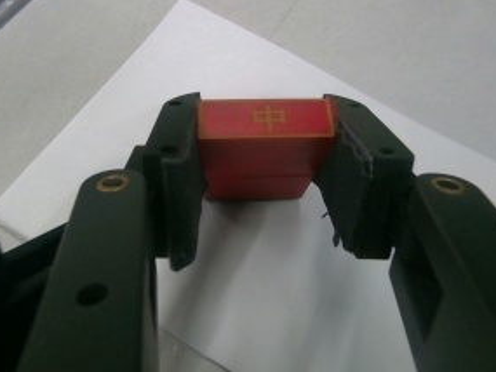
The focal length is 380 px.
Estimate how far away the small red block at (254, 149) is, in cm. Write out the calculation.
Real size: about 3.0 cm
Opposite edges: (201, 149), (329, 149)
Apparent size = 329 - 201 = 128 px
Depth = focal length * real size / apparent size = 380 * 3.0 / 128 = 8.9 cm
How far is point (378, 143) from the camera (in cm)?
7.8
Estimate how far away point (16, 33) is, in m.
0.14
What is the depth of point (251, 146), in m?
0.08
